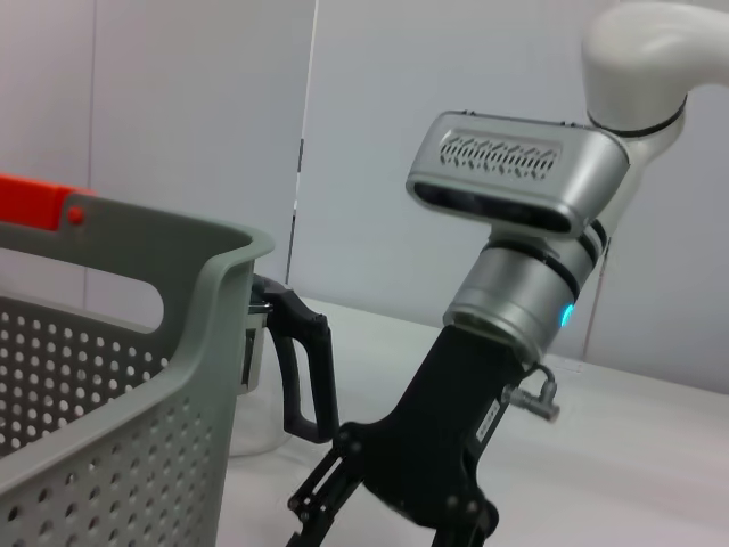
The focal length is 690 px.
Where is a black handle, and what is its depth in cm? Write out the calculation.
Pixel: (292, 321)
Edge pixels: (289, 288), (319, 442)
Apparent size = √((319 − 289)² + (442 − 288)²) = 157 px
Actual size ≈ 11.1 cm
Distance = focal length × actual size ÷ apparent size = 690 × 11.1 ÷ 157 = 48.8 cm
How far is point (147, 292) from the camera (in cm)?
63.8
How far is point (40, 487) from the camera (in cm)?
18.6
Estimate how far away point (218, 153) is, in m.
0.70
